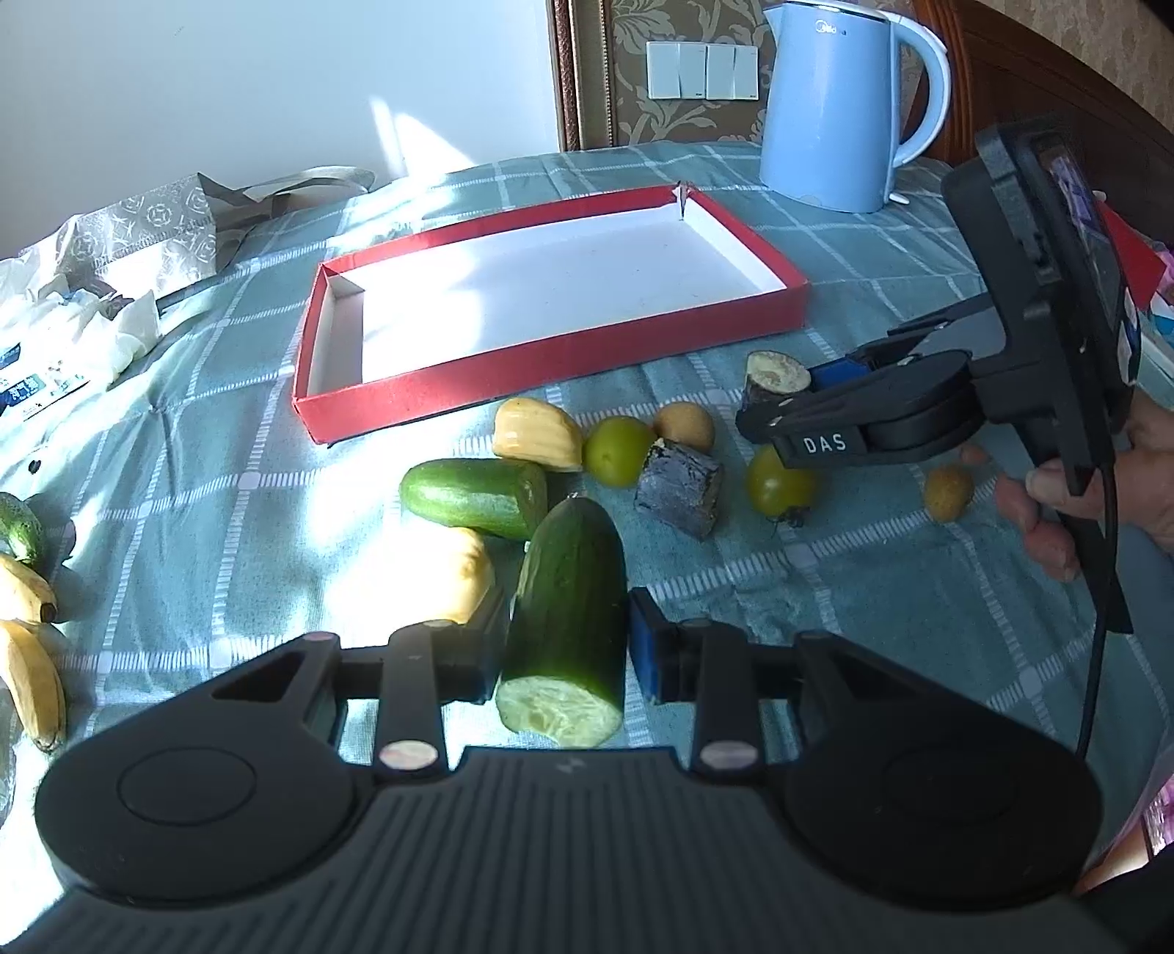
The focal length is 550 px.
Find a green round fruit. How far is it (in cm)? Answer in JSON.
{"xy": [617, 445], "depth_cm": 23.7}
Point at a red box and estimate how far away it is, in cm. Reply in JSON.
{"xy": [507, 303], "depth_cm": 36.8}
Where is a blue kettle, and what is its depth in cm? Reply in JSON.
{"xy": [833, 150], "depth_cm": 44.2}
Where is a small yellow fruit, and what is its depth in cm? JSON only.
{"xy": [947, 492], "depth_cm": 21.8}
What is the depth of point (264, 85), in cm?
55.7
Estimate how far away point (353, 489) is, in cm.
26.9
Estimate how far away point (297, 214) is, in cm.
57.6
